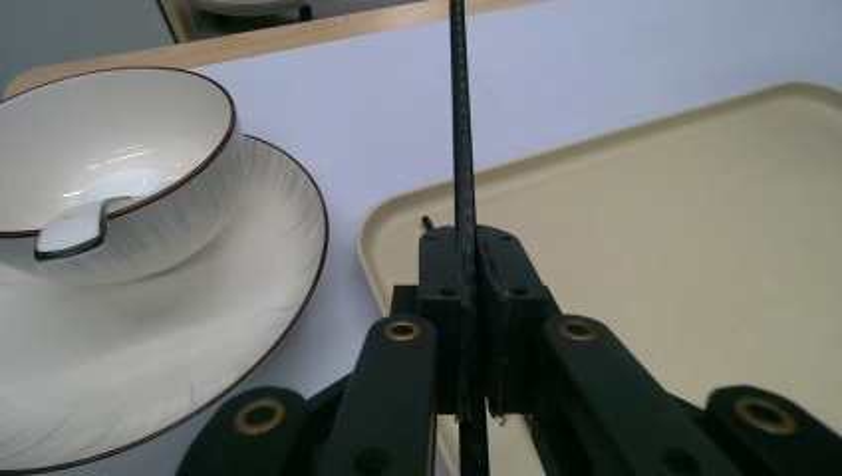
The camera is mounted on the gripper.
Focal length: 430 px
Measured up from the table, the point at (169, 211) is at 64 mm.
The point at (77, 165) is 42 mm above the table.
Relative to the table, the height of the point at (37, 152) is 53 mm.
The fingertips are 93 mm off the table.
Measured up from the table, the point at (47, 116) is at 63 mm.
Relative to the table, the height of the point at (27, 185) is 47 mm.
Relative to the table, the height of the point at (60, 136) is 55 mm.
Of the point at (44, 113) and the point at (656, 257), the point at (656, 257) is lower.
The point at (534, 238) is 0 mm above the table.
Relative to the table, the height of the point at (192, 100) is 61 mm.
